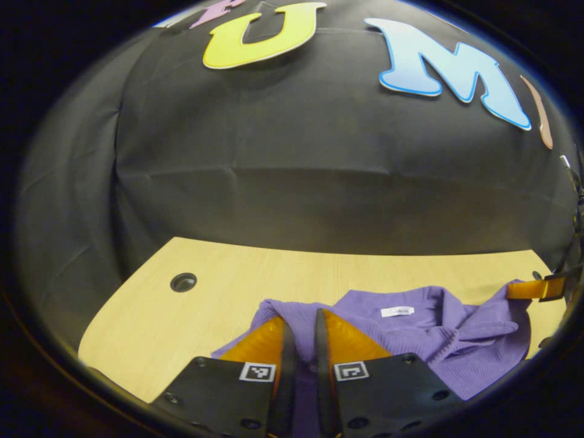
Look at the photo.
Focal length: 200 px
(1) Which one's nearer, the surface at (168,266) or the surface at (372,349)?
Solution: the surface at (372,349)
(2) closer to camera: the surface at (448,196) or the surface at (278,336)?
Solution: the surface at (278,336)
(3) Tell me the distance between the camera and the surface at (307,236). In centimetres, please. Roughly is fine. Say it as you would aloud.
Solution: forty-two centimetres
(4) Along the viewing direction, how far away is the surface at (379,263)? In centimetres, please. Roughly is fine. Say it as you would aloud.
Solution: thirty-six centimetres
(5) Find the distance between the surface at (278,336) and the surface at (168,266). In centimetres, please. Roughly is fine. Say it as you would aloud.
Solution: thirty-seven centimetres
(6) Find the depth of the surface at (181,104). In centimetres, please. Roughly is fine. Say it as you would aloud.
Solution: thirty-eight centimetres
